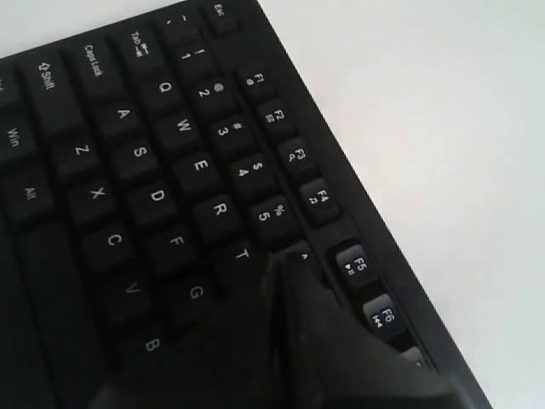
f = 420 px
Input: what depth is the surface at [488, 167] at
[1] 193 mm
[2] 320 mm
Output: 1
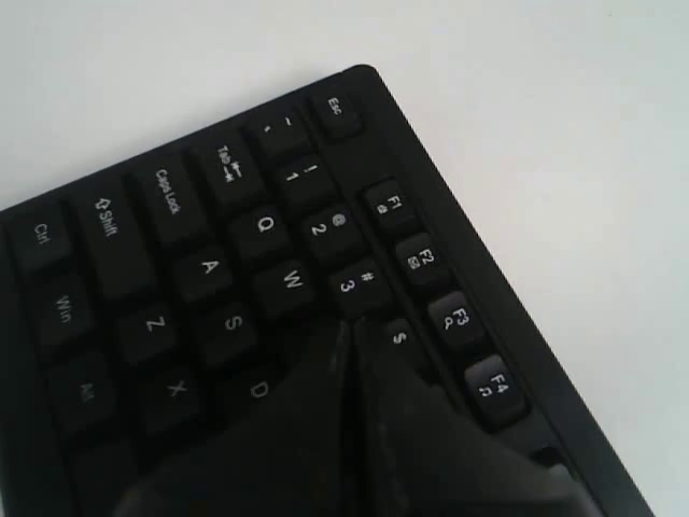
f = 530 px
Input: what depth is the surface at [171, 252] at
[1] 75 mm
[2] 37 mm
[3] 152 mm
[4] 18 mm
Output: 3
